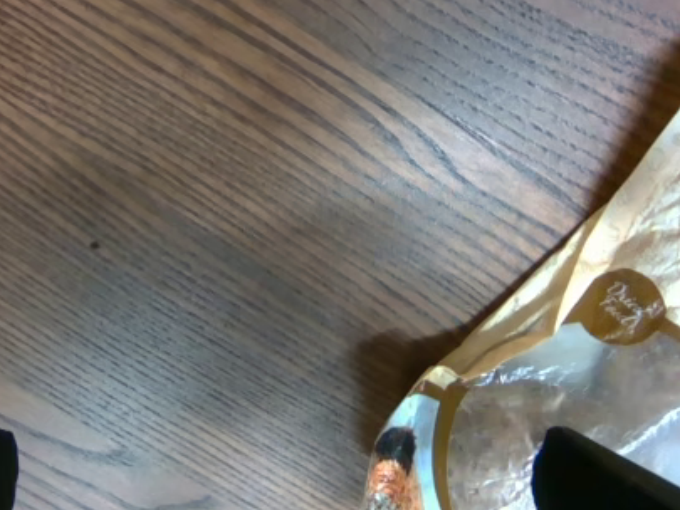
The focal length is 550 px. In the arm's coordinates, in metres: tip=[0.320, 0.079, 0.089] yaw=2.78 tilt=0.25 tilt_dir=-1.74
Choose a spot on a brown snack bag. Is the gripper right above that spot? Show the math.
Brown snack bag: at (633, 351)
Going straight down, the gripper lands at: (281, 296)
Error right in the picture ~ 0.106 m
Error up in the picture ~ -0.006 m
Picture right, in the arm's axes = (cos(yaw), sin(yaw)) = (cos(2.78), sin(2.78)) = (-0.935, 0.354)
Picture up, in the arm's axes = (-sin(yaw), cos(yaw)) = (-0.354, -0.935)
Move = error right * picture right + error up * picture up = 0.106 * (-0.935, 0.354) + (-0.006) * (-0.354, -0.935) = (-0.097, 0.043) m
Target = tip + move = (0.320, 0.079) + (-0.097, 0.043) = (0.223, 0.122) m
Length of the move = sqrt((-0.097)**2 + 0.043**2) = 0.106 m
Lined up (within 0.02 m)? 0.106 >= 0.02, so no
